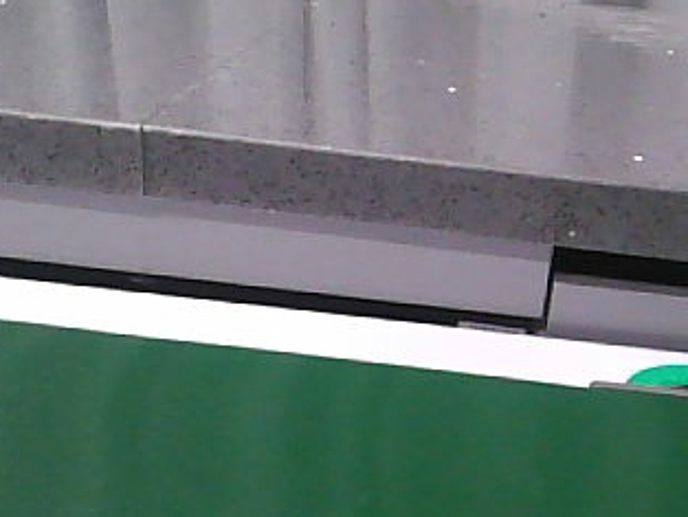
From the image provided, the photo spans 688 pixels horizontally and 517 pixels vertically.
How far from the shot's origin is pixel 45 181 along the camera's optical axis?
0.596 meters

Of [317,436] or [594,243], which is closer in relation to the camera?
[317,436]

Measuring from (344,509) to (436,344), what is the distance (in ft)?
0.859

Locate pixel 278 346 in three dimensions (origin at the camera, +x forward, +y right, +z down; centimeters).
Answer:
(56.6, -3.4, 4.6)

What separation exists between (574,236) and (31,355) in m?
0.285

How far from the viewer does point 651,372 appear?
48.7 centimetres

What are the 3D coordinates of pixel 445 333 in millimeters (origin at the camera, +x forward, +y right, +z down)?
(587, 55, 41)

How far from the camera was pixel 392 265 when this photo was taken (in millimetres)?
594

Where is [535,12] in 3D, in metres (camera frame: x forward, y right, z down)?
(1.004, 0.177, -0.227)

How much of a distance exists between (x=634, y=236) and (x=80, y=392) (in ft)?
0.994

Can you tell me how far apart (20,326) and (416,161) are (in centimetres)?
22.3

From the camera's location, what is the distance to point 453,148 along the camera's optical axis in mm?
589

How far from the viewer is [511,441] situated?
14.12 inches

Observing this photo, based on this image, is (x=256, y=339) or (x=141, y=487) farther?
(x=256, y=339)

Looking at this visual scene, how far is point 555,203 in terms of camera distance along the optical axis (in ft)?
1.821

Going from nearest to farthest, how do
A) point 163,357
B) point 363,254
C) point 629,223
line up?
point 163,357, point 629,223, point 363,254

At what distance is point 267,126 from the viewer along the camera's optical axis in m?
0.599

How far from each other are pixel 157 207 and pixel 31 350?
8.05 inches

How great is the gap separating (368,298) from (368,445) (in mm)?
256

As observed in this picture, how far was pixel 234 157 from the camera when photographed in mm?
575

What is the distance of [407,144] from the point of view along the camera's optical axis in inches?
23.12

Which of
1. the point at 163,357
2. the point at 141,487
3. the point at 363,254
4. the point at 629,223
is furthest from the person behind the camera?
the point at 363,254

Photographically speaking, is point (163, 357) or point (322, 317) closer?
point (163, 357)
